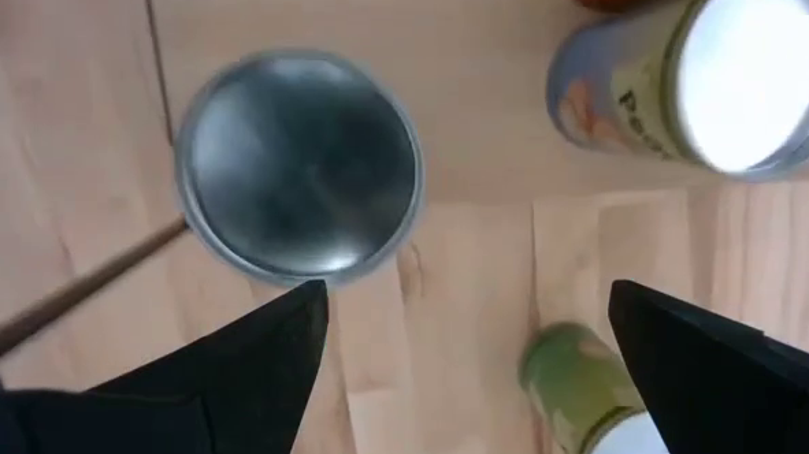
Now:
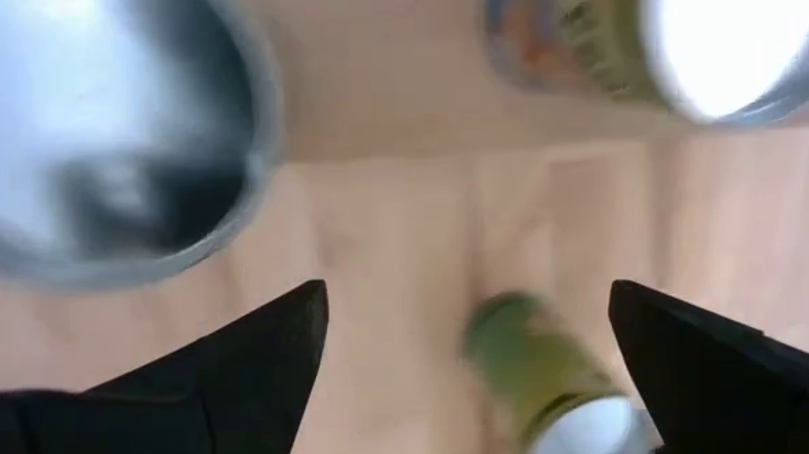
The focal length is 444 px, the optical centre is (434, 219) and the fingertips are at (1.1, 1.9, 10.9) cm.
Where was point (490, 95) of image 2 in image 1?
[554, 153]
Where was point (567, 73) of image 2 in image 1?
[617, 137]
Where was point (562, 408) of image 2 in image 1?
[608, 424]
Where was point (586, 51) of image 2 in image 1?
[633, 123]
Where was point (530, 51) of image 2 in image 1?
[586, 123]
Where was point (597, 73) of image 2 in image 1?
[642, 138]
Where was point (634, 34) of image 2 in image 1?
[669, 113]
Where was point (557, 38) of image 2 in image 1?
[609, 114]
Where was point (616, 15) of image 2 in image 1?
[655, 100]
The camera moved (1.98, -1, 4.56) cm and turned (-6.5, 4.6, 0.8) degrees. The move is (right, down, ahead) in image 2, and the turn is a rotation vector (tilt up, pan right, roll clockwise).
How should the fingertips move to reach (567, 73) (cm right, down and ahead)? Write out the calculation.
Match in image 1: (617, 137)
Lens distortion: small, but the parallax is too slight for a reliable depth
Estimated depth: about 14.9 cm
Right of the camera = (x - centre x) * depth / focal length = (567 - 434) * 14.9 / 444 = 4.5 cm
Down from the camera = (y - centre y) * depth / focal length = (73 - 219) * 14.9 / 444 = -4.9 cm
Offset = (right, down, depth) - fingertips = (4.5, -4.9, 14.9) - (1.1, 1.9, 10.9) = (3.4, -6.8, 4.0) cm
Between the fingers? no
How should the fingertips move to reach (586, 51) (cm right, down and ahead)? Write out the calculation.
Match in image 1: (633, 123)
Lens distortion: small
Without the rotation = (633, 123) rotated by (6.5, -4.6, -0.8) degrees = (595, 70)
Parallax in y = 70 - 51 = 19 px
Pixels from centre = 70 - 219 = -149 px
Depth = (focal length * move down - pixels from centre * move ahead) / parallax = (444 * (-1) - (-149) * 4.56) / 19 = (-444 - (-679.44)) / 19 = 235.44 / 19 = 12.4 cm
Right of the camera = (x - centre x) * depth / focal length = (586 - 434) * 12.4 / 444 = 4.2 cm
Down from the camera = (y - centre y) * depth / focal length = (51 - 219) * 12.4 / 444 = -4.7 cm
Offset = (right, down, depth) - fingertips = (4.2, -4.7, 12.4) - (1.1, 1.9, 10.9) = (3.1, -6.6, 1.5) cm
Between the fingers? no
